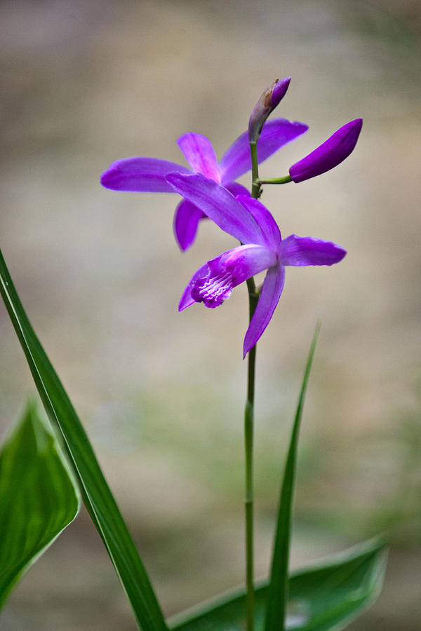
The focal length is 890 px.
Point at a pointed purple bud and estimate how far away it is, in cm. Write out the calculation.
Pixel: (328, 153)
Opposite edges: (293, 180), (362, 125)
Span in the image = sqrt((362 - 293)**2 + (180 - 125)**2) = 88 px
Physical span ~ 2.3 cm
Distance from the camera = focal length * physical span / span in the image = 890 * 2.3 / 88 = 23.3 cm
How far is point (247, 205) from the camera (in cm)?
23.1
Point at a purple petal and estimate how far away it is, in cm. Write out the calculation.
Pixel: (264, 306)
Opposite edges: (243, 357), (281, 265)
Span in the image = sqrt((281 - 243)**2 + (357 - 265)**2) = 100 px
Physical span ~ 2.6 cm
Distance from the camera = focal length * physical span / span in the image = 890 * 2.6 / 100 = 23.1 cm
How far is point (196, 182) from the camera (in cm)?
22.9
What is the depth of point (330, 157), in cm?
23.0
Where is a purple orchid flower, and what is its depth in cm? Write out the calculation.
Pixel: (202, 165)
Opposite edges: (105, 187), (307, 128)
Span in the image = sqrt((307 - 105)**2 + (187 - 128)**2) = 210 px
Physical span ~ 6.0 cm
Distance from the camera = focal length * physical span / span in the image = 890 * 6.0 / 210 = 25.4 cm
